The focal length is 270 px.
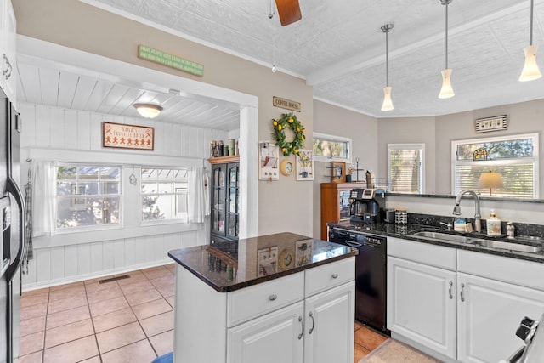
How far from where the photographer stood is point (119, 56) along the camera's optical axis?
208 cm

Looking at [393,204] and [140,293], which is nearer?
[393,204]

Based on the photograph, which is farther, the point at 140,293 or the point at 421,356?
the point at 140,293

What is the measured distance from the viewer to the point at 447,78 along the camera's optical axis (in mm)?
2020

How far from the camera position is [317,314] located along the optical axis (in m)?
1.55

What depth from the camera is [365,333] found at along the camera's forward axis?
2451mm

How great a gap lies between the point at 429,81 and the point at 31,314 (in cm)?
538

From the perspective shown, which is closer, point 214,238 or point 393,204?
point 393,204

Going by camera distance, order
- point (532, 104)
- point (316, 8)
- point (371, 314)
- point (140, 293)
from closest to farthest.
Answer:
point (316, 8)
point (371, 314)
point (140, 293)
point (532, 104)

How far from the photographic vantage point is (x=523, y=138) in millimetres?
4293

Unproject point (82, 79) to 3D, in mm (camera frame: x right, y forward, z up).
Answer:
(-1930, 2781, 1036)

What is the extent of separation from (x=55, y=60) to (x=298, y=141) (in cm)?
223

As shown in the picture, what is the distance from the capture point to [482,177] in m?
4.16

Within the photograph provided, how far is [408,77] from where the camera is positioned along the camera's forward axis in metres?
3.41

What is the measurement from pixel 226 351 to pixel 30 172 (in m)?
3.88

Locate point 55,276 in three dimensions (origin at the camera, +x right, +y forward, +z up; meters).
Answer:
(-3.01, 3.80, -1.32)

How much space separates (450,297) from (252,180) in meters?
1.92

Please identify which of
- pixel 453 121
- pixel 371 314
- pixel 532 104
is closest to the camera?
pixel 371 314

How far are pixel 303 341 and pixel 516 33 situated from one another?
9.89ft

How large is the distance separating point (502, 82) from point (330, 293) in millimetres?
3822

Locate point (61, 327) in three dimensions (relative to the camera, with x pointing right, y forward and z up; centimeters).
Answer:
(-204, 266, -142)

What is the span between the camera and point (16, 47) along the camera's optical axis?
5.60ft

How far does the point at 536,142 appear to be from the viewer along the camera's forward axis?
13.7 ft
